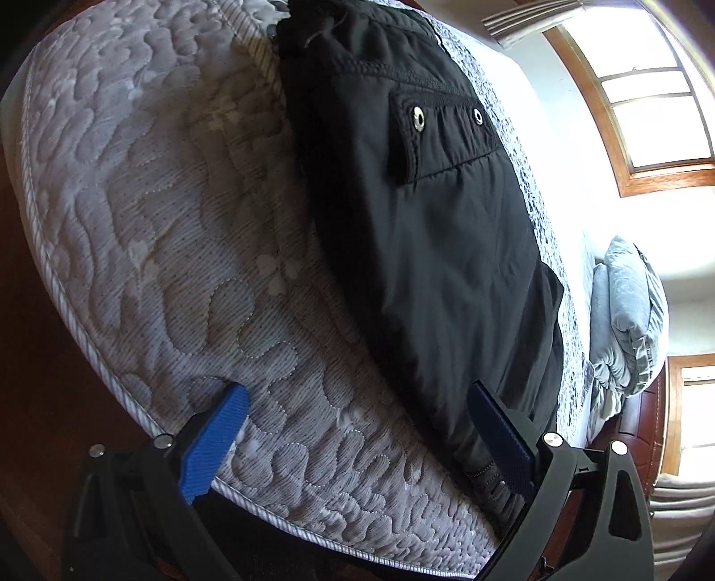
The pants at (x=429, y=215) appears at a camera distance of 5 inches.
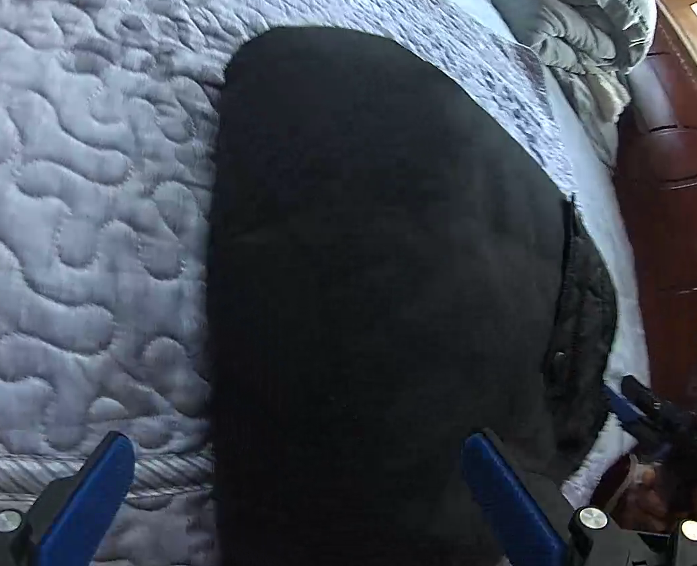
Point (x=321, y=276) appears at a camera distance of 5 inches.
